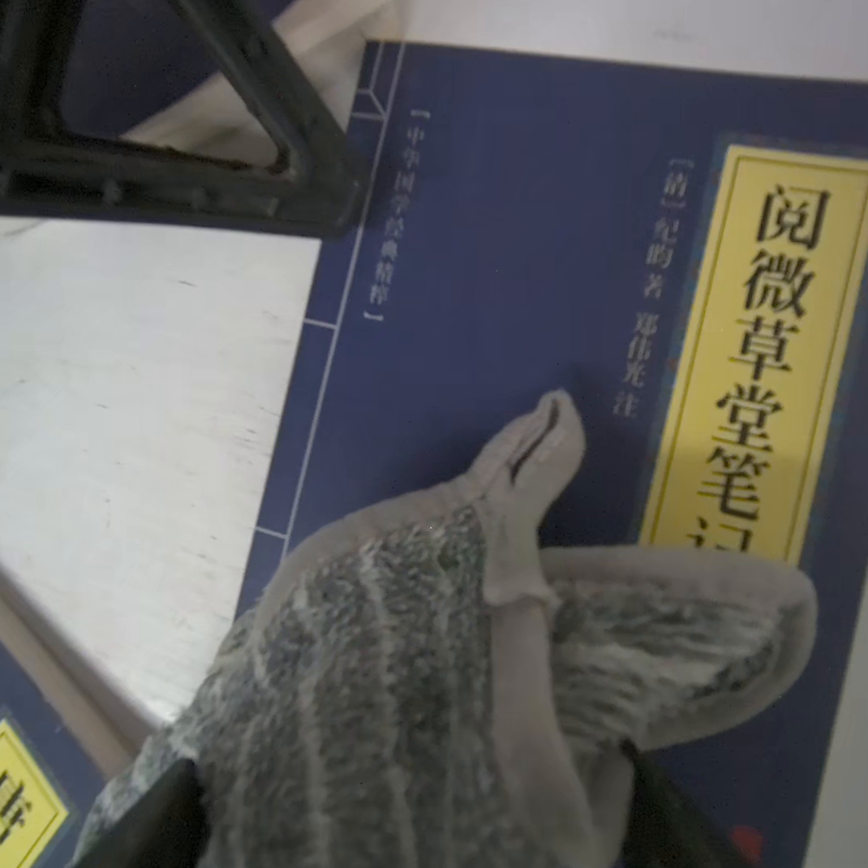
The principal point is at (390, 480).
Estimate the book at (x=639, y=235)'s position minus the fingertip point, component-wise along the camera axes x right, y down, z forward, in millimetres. 55, -103, 30
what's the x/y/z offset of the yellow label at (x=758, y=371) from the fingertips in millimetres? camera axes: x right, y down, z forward 78, -73, 23
